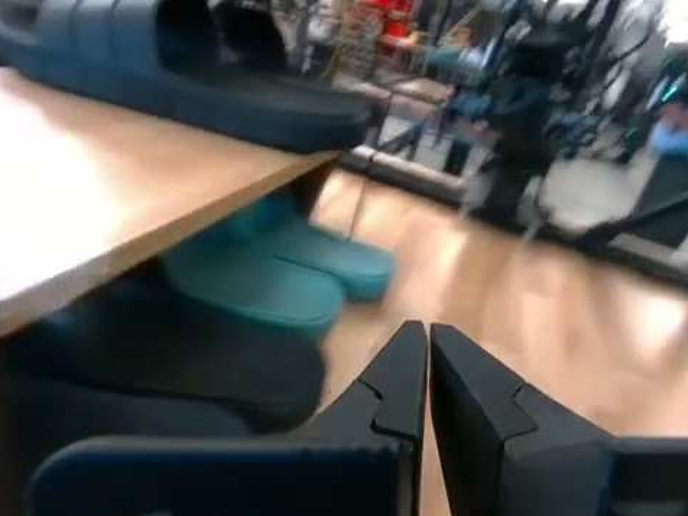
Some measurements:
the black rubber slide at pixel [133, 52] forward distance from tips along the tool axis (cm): 20.6
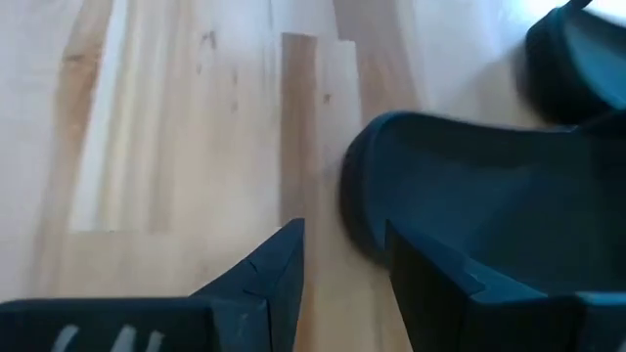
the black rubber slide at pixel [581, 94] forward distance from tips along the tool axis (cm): 10.7
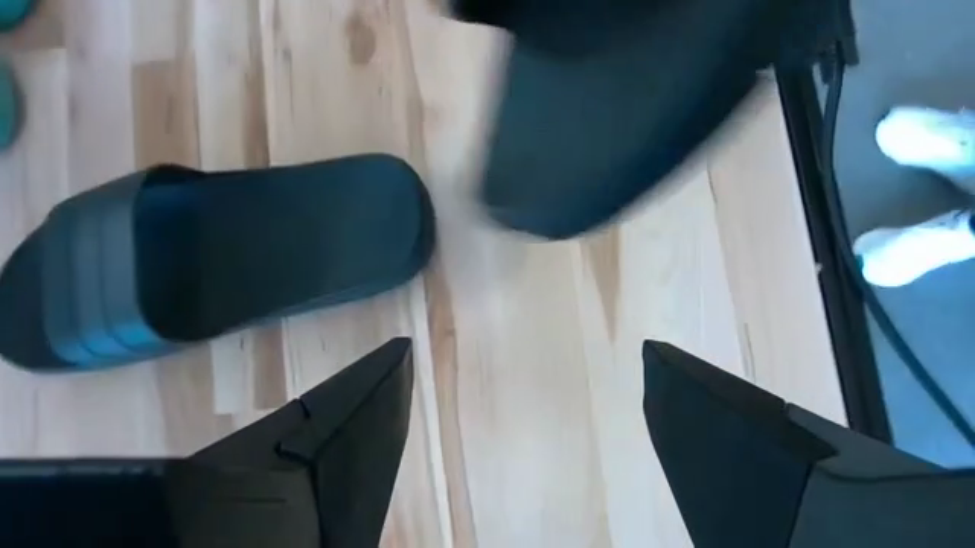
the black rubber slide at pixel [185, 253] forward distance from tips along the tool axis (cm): 15.7
